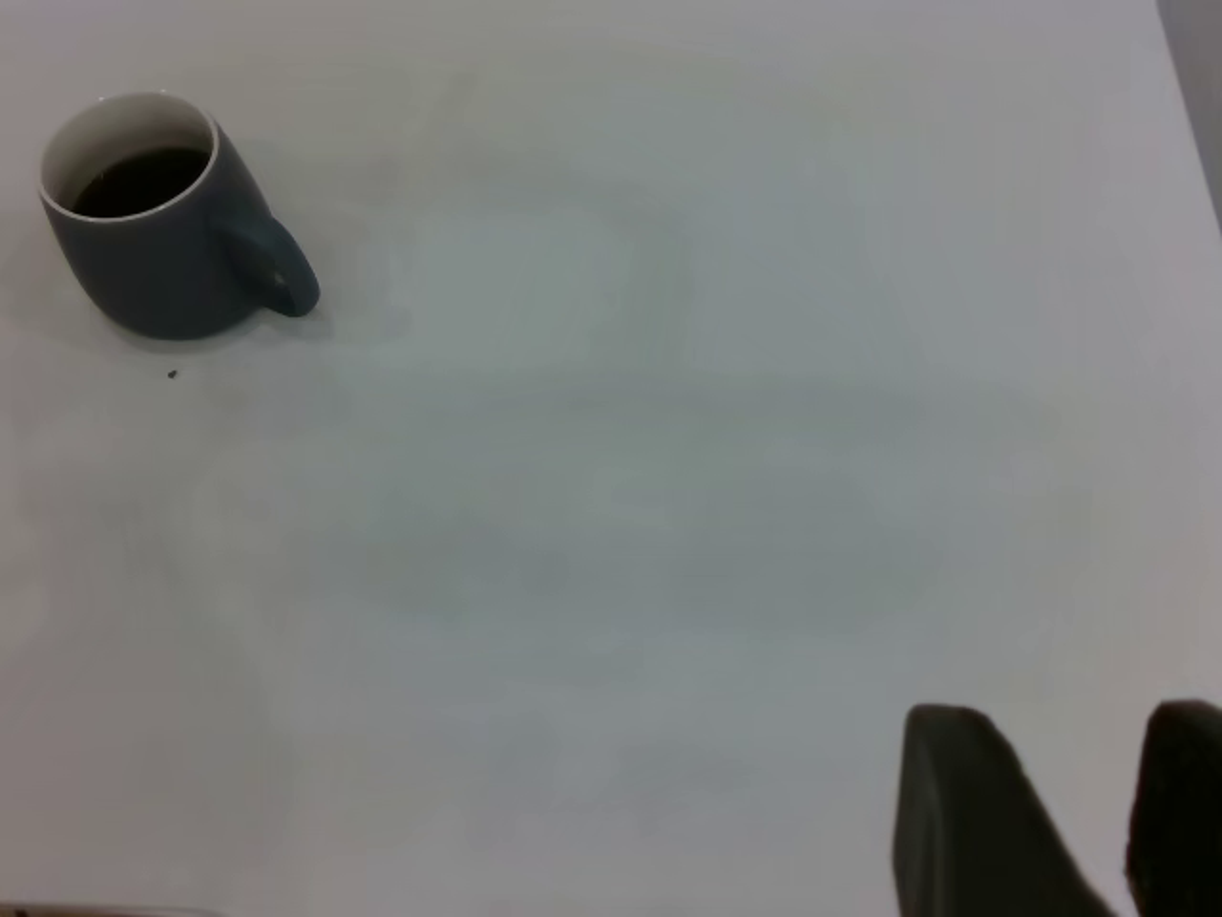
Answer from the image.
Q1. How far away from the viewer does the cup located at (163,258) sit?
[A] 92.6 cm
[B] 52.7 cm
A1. B

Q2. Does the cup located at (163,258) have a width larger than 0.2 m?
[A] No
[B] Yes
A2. A

